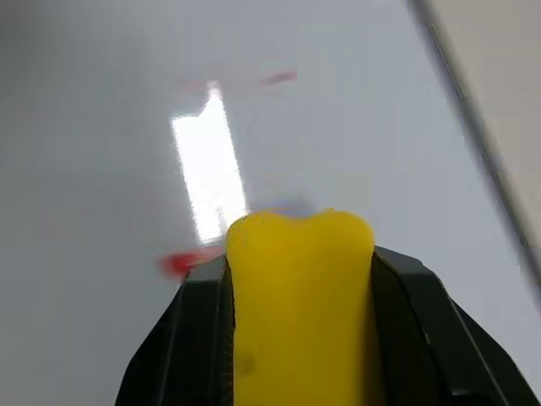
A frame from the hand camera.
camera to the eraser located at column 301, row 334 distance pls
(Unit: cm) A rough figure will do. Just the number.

8

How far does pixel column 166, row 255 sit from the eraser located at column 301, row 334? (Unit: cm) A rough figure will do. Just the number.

5

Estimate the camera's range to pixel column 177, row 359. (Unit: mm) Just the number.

64

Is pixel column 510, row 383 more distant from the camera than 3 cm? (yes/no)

yes

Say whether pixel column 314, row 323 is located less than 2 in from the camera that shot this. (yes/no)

no

